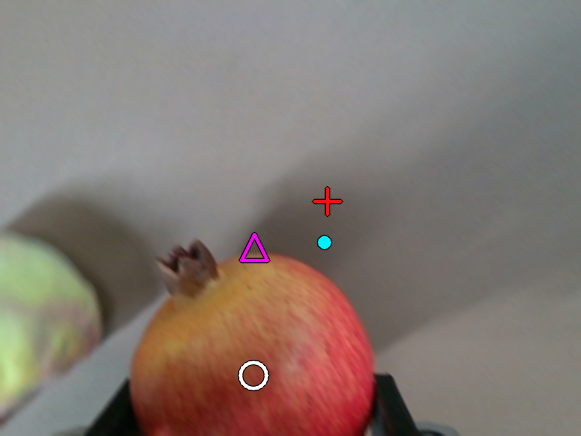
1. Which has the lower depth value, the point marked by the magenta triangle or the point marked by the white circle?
point marked by the white circle
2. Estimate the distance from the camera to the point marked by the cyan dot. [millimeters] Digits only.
179
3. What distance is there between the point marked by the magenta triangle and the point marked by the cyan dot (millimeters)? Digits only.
28
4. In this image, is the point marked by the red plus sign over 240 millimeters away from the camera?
No
